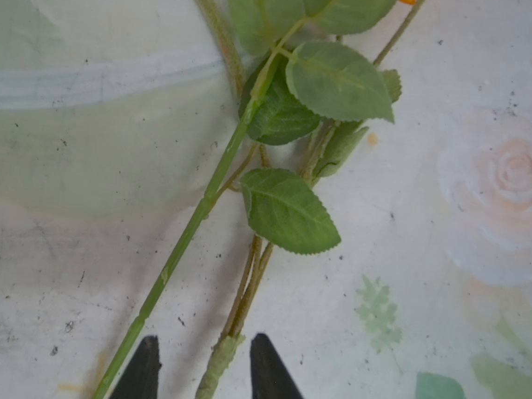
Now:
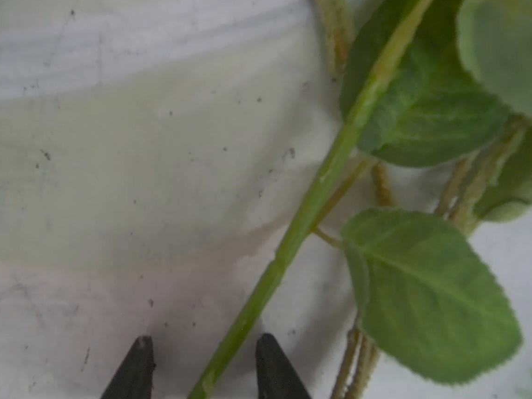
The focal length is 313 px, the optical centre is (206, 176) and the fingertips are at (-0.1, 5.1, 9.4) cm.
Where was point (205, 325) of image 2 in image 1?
[164, 252]
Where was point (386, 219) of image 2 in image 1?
[264, 173]
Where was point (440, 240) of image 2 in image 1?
[291, 181]
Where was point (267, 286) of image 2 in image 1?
[200, 217]
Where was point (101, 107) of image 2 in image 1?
[101, 114]
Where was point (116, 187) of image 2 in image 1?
[108, 162]
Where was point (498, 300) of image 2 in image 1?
[324, 215]
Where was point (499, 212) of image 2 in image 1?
[324, 171]
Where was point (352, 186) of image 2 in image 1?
[249, 161]
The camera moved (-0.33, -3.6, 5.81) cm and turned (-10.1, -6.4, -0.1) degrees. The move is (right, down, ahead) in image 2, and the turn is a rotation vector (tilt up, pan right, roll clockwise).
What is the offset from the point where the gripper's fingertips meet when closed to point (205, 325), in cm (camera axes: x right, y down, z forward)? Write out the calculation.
Match in image 1: (164, 252)
Lens distortion: small
Without the rotation = (164, 252) rotated by (10.1, 6.4, 0.1) degrees = (200, 195)
Shift in y = 195 - 325 = -130 px
Pixels from centre = 195 - 176 = 19 px
Depth = (focal length · move down - pixels from centre · move ahead) / shift = (313 · (-3.6) - 19 · 5.81) / (-130) = (-1126.8 - 110.39) / (-130) = -1237.19 / (-130) = 9.5 cm
Right of the camera ≈ 0.0 cm
Down from the camera ≈ 4.2 cm
From the fingertips = (right, down, depth) - fingertips = (0.0, 4.2, 9.5) - (-0.1, 5.1, 9.4) = (0.1, -0.9, 0.1) cm
Between the fingers? yes
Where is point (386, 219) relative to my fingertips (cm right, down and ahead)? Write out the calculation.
Match in image 1: (264, 173)
Lens distortion: small
Without the rotation = (264, 173) rotated by (10.1, 6.4, 0.1) degrees = (303, 116)
Shift in y = 116 - 219 = -103 px
Pixels from centre = 116 - 176 = -60 px
Depth = (focal length · move down - pixels from centre · move ahead) / shift = (313 · (-3.6) - (-60) · 5.81) / (-103) = (-1126.8 - (-348.6)) / (-103) = -778.2 / (-103) = 7.6 cm
Right of the camera = (x - centre x) · depth / focal length = (386 - 206) · 7.6 / 313 = 4.4 cm
Down from the camera = (y - centre y) · depth / focal length = (219 - 176) · 7.6 / 313 = 1.0 cm
From the fingertips = (right, down, depth) - fingertips = (4.4, 1.0, 7.6) - (-0.1, 5.1, 9.4) = (4.5, -4.1, -1.8) cm
Between the fingers? no
